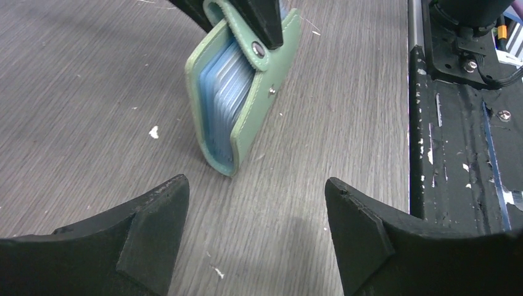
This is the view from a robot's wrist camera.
Ignoring sideways offset, the card holder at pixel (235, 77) is ahead of the fingertips along the gripper's axis by 3.4 centimeters.
Aligning the TCP with the card holder requires a shift to the left.
